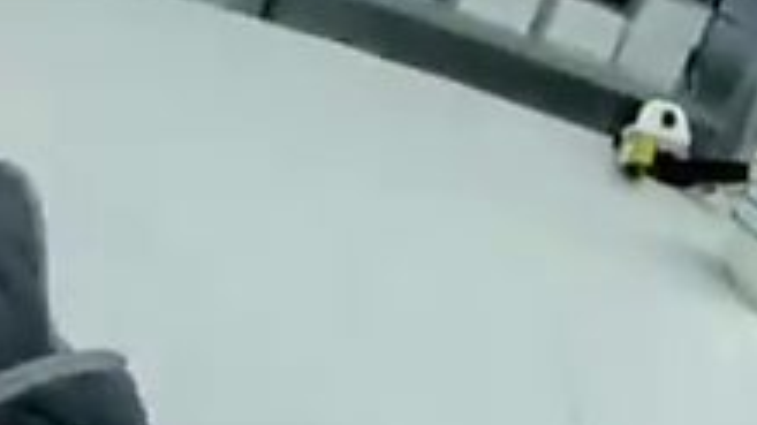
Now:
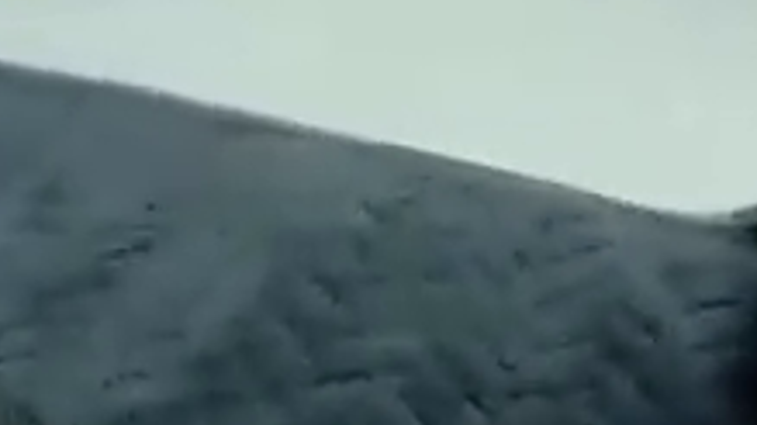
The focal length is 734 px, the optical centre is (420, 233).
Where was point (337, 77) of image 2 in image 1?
out of view
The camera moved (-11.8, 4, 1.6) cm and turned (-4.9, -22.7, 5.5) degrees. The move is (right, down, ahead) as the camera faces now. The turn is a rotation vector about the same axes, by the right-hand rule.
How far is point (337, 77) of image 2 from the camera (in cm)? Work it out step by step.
Match in image 1: out of view, so can't triangulate
Depth ≈ 39.8 cm
